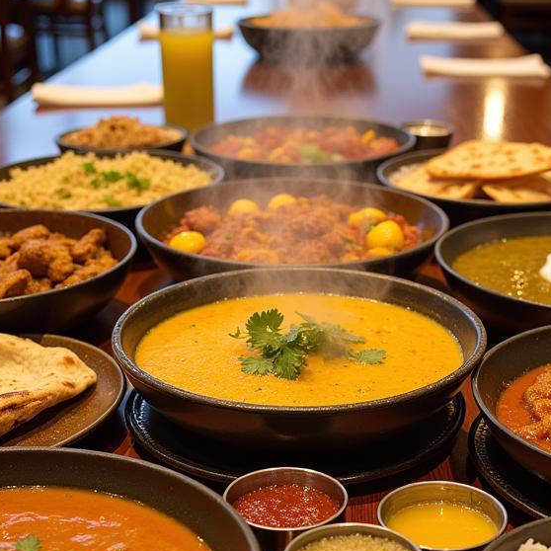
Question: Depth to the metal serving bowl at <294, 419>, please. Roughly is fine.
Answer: 82 cm

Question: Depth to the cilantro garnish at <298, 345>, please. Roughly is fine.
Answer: 92 cm

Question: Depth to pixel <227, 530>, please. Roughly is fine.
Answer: 75 cm

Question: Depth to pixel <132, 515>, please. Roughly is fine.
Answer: 79 cm

